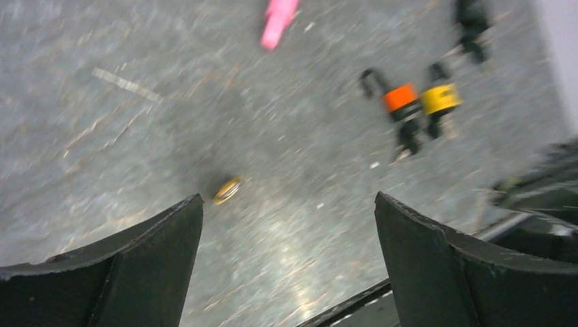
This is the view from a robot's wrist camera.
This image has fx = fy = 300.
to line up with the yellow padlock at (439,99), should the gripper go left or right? Right.
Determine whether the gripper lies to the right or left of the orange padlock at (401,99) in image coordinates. Left.
